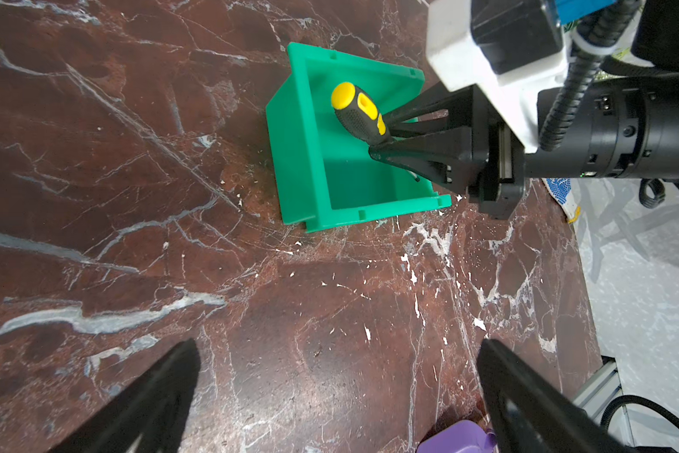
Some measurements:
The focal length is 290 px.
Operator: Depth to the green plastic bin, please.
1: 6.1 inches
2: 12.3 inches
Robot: 2
